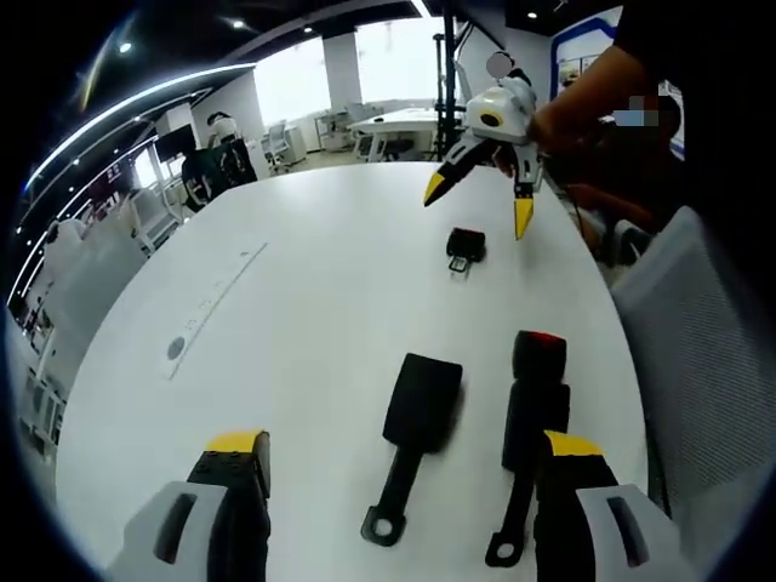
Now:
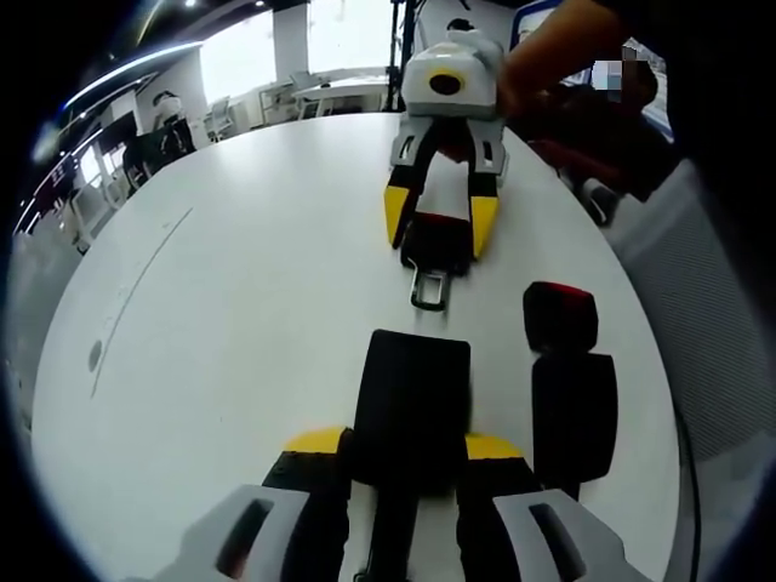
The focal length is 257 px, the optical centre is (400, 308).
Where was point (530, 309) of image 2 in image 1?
[517, 347]
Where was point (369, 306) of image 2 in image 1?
[406, 337]
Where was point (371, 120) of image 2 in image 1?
[425, 169]
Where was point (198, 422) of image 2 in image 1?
[275, 402]
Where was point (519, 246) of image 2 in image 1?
[524, 298]
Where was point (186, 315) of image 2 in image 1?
[269, 329]
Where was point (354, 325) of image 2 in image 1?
[395, 349]
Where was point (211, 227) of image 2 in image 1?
[287, 262]
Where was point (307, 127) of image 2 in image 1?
[366, 172]
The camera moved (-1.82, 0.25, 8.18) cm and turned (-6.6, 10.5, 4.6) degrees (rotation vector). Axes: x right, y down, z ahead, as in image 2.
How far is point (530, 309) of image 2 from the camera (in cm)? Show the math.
Match in image 1: (517, 347)
Lens distortion: too large to triangulate
Depth ≈ 15.2 cm
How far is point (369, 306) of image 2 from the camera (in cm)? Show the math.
Match in image 1: (406, 337)
Lens distortion: small
With the camera's turn undone = (406, 337) rotated by (6.6, -10.5, -4.6) degrees = (360, 309)
Shift in x = 360 − 369 = -9 px, too small to triangulate
Depth ≈ 17.2 cm
